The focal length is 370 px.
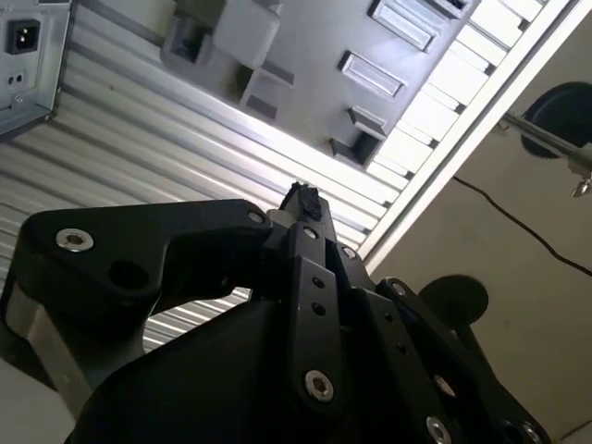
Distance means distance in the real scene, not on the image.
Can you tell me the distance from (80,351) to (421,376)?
0.07m

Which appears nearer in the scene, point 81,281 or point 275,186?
point 81,281

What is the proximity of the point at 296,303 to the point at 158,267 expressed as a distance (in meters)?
0.03

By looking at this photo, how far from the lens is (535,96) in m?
1.08

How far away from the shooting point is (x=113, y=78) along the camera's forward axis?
331 mm

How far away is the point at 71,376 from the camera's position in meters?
0.06

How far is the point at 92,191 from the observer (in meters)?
0.39

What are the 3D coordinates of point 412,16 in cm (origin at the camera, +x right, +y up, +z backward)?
(9.4, 16.4, -29.0)

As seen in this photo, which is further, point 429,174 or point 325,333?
point 429,174

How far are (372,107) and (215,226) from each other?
280 mm

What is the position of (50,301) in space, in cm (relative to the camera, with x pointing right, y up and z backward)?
(-4.4, -1.4, -6.6)

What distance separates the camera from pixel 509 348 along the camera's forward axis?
5.636 feet

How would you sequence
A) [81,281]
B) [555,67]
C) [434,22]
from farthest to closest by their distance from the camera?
1. [555,67]
2. [434,22]
3. [81,281]

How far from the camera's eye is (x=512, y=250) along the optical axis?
1415 mm

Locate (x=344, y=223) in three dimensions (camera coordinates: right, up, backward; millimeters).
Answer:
(56, -2, -416)

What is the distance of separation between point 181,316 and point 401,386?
0.46 meters

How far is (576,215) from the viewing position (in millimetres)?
1333

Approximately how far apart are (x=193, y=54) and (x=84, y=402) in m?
0.29

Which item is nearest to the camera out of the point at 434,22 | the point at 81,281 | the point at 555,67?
the point at 81,281

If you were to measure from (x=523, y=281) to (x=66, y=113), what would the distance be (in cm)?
167.3

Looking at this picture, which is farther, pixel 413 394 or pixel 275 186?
pixel 275 186

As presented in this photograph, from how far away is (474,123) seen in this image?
1.165 feet

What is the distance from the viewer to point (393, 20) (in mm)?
293
